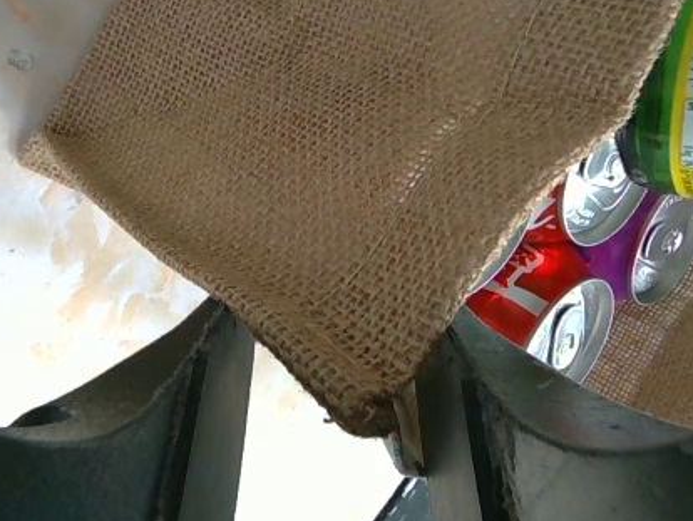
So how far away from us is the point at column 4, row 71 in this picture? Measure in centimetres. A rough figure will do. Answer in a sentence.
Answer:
Measured from the camera, the point at column 4, row 71 is 18 cm away.
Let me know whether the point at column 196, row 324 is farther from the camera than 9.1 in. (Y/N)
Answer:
N.
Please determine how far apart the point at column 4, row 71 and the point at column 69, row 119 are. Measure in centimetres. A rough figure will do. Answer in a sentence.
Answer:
distance from the point at column 4, row 71 to the point at column 69, row 119 is roughly 2 cm
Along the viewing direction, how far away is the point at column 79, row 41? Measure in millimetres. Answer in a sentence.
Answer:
The point at column 79, row 41 appears at a camera distance of 193 mm.
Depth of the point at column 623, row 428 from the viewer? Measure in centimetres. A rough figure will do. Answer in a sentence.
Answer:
Looking through the camera, the point at column 623, row 428 is about 7 cm away.
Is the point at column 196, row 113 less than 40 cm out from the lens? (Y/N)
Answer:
Y.
